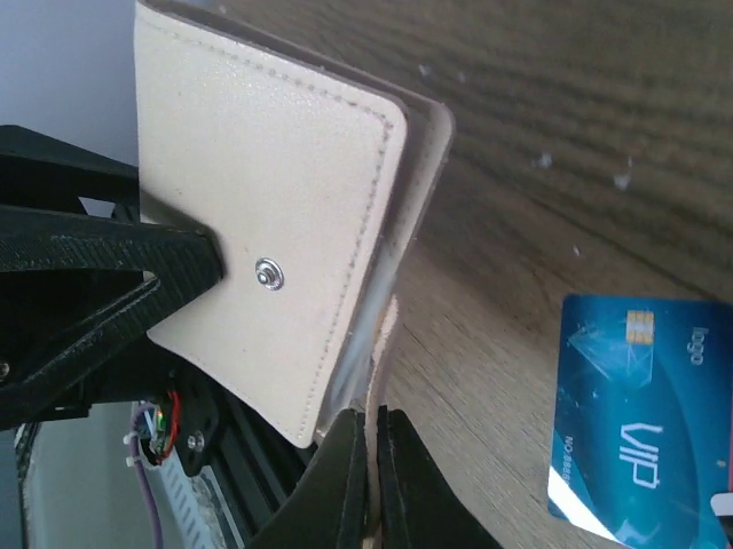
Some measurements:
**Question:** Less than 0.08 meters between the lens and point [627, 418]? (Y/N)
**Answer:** N

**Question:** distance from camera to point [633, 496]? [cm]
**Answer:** 15.2 centimeters

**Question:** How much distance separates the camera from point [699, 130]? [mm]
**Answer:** 153 millimeters

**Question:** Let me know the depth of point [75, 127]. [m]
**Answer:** 0.524 meters

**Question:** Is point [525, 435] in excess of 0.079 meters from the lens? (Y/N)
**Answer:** Y

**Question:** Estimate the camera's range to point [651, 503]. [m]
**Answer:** 0.148 meters

